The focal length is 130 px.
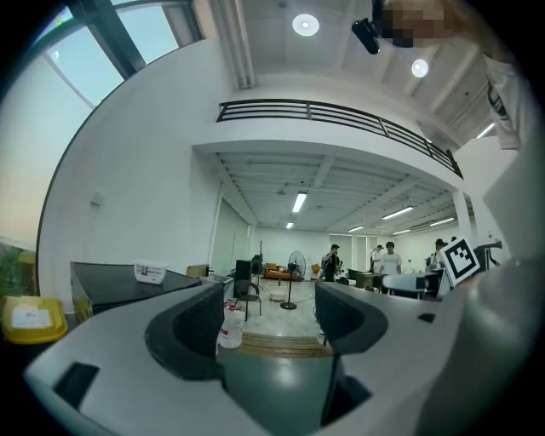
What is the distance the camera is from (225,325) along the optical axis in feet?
3.565

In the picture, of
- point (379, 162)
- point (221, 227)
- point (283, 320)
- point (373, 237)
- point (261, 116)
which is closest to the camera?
point (379, 162)

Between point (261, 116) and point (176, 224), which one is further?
point (261, 116)

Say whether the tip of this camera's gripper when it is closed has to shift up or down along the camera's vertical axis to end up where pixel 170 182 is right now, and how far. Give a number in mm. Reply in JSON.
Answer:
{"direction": "up", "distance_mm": 511}

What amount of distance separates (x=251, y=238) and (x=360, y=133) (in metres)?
5.259

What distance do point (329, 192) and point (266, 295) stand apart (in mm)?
3491

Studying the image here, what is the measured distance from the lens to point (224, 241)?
10.995 ft

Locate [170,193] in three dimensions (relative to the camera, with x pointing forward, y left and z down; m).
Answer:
(1.284, 1.184, -0.330)

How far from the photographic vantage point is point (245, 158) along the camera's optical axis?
2139mm

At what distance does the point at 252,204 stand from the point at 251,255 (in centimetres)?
246.0

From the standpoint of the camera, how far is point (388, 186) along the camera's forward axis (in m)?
2.170

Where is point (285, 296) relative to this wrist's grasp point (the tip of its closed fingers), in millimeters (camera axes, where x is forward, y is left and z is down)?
(3359, -428, 2166)

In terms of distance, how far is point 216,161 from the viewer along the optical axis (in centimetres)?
207.3

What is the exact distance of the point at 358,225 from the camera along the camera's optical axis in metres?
4.835

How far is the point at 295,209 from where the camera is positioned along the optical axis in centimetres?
347.4

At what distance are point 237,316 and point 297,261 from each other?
7.326ft

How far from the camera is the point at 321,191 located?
284.5 centimetres

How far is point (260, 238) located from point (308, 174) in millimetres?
3994

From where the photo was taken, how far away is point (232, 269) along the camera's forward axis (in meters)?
4.126

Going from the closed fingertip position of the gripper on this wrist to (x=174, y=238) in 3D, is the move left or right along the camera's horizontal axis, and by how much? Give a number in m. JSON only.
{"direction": "left", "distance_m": 1.227}

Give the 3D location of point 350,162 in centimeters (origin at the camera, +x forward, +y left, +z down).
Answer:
(184.6, -133.0, -99.5)

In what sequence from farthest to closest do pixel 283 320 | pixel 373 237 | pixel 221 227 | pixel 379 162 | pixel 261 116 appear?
pixel 373 237 > pixel 221 227 > pixel 283 320 > pixel 261 116 > pixel 379 162

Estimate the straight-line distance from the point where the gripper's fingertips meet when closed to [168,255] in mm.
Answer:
1758

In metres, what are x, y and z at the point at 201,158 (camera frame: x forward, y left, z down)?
(1.762, 1.089, -0.986)

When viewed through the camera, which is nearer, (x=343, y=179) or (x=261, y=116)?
(x=261, y=116)

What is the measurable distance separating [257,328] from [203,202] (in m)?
2.312

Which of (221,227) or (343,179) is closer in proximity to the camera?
(343,179)
